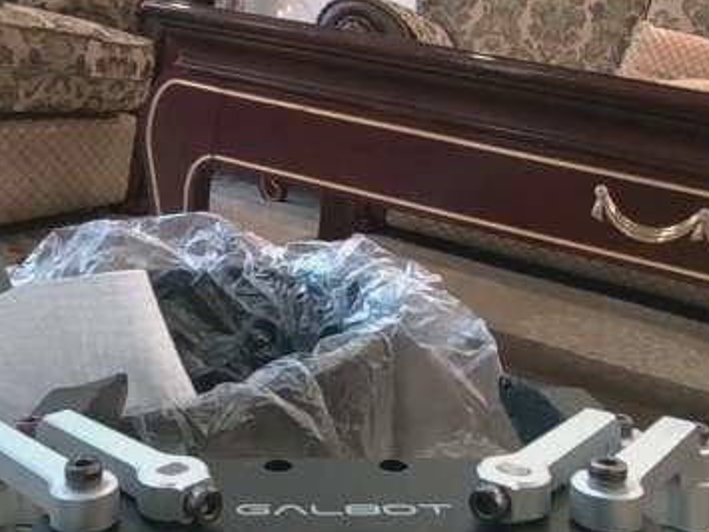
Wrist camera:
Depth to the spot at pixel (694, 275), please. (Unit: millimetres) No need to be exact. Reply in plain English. Looking through the camera, the spot at pixel (694, 275) is about 930 mm away.
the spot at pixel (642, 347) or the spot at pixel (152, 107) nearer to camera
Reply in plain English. Of the two, the spot at pixel (642, 347) and the spot at pixel (152, 107), the one nearest the camera is the spot at pixel (152, 107).
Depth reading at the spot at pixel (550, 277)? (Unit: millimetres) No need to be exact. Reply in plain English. The spot at pixel (550, 277) is at a depth of 2179 mm.
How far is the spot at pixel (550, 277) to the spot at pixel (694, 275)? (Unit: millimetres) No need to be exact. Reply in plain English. Straight-line distance, the spot at pixel (550, 277) to the spot at pixel (694, 275): 1257 mm.
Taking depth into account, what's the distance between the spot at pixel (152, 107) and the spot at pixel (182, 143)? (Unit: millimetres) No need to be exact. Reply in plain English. Straight-line distance, the spot at pixel (152, 107) to the spot at pixel (182, 143): 73 mm.
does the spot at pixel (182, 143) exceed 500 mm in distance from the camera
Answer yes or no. Yes
